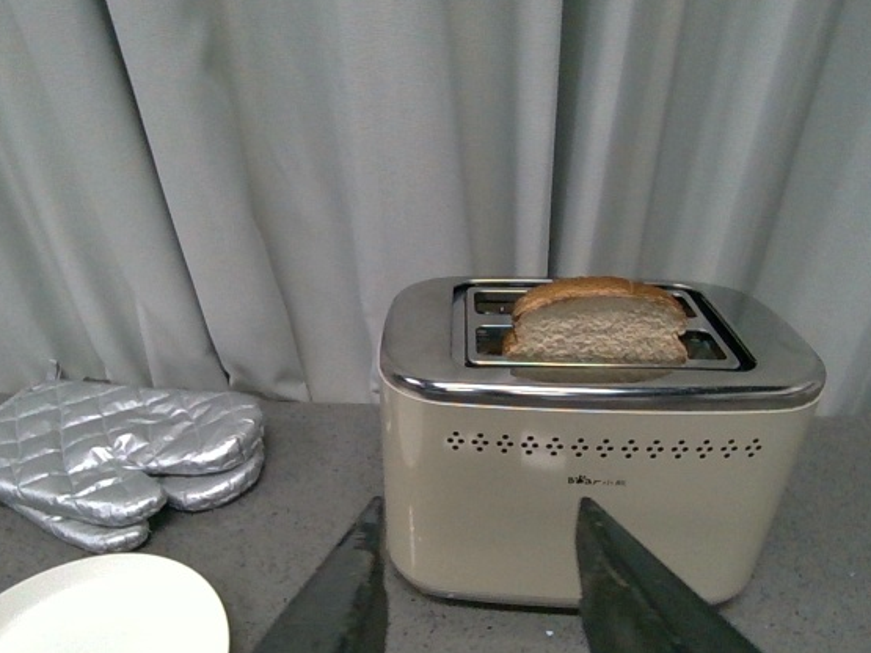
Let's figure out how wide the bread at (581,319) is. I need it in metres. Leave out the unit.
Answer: 0.045
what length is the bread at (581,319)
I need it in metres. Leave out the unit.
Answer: 0.092
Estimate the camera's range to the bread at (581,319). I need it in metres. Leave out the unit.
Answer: 0.332
